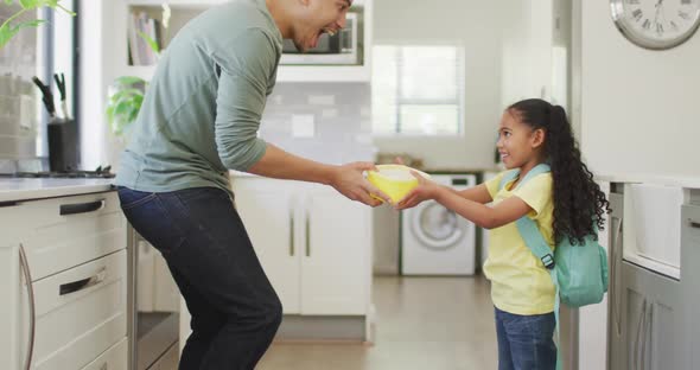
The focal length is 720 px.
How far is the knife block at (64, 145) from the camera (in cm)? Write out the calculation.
Endpoints: (62, 120), (63, 172)
Physical size ≈ 19.5 cm
Size in the image = √((63 − 62)² + (172 − 120)²) = 52 px
Depth = focal length × physical size / size in the image = 720 × 19.5 / 52 = 270.0 cm
